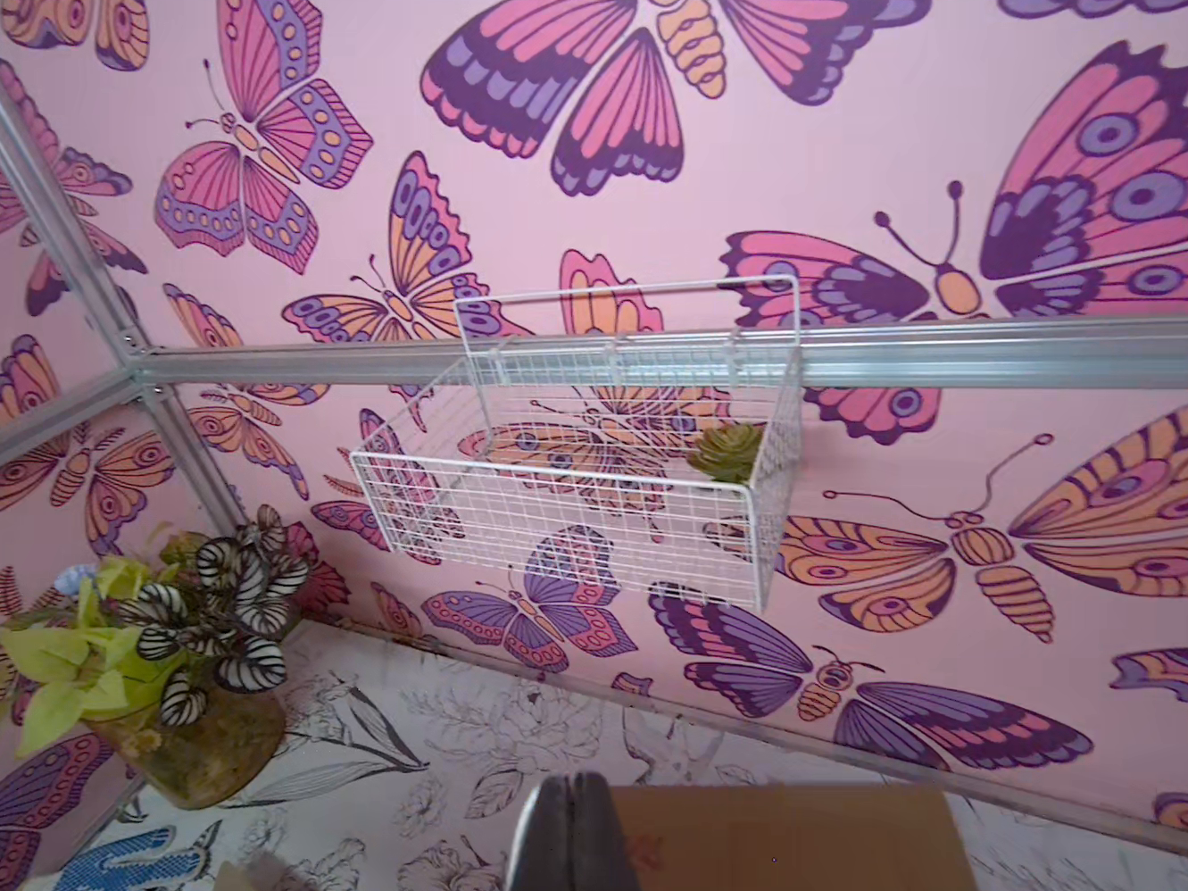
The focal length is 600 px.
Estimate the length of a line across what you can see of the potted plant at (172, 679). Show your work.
Real size: about 28.0 cm
Edges: (134, 560), (212, 804)
Size in the image = sqrt((212 - 134)^2 + (804 - 560)^2) = 256 px
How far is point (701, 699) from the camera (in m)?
0.664
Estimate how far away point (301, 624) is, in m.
0.902
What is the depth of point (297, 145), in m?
0.512
